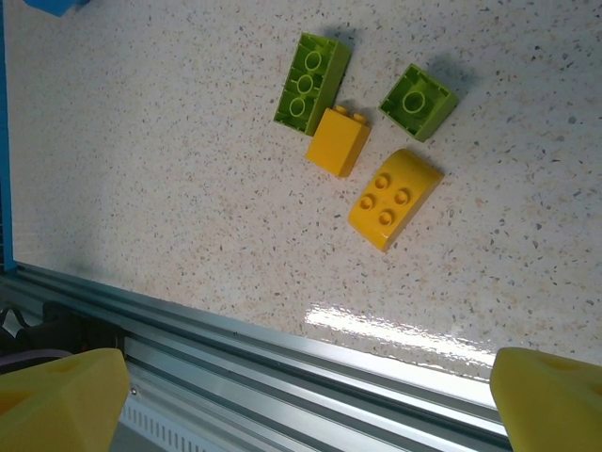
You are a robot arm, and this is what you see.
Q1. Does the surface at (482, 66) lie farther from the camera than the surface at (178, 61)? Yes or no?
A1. no

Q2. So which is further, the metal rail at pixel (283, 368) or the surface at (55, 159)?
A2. surface at (55, 159)

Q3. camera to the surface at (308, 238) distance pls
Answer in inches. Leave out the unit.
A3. 11.3

